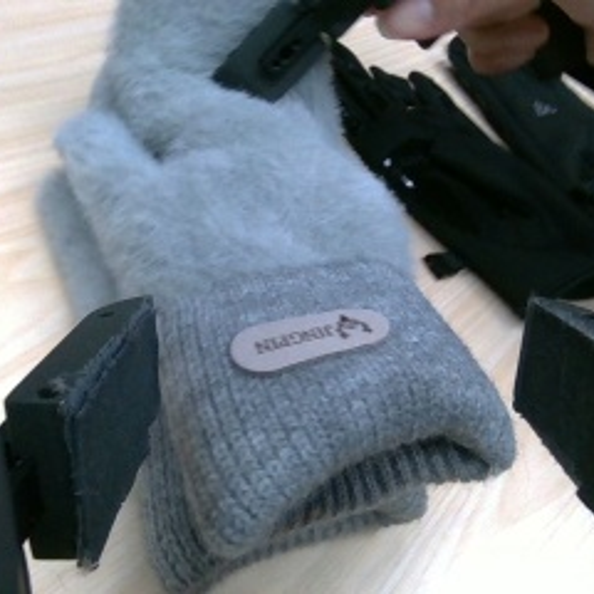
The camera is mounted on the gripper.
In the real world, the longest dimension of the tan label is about 4 centimetres.
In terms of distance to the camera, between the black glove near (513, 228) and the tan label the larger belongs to the black glove.
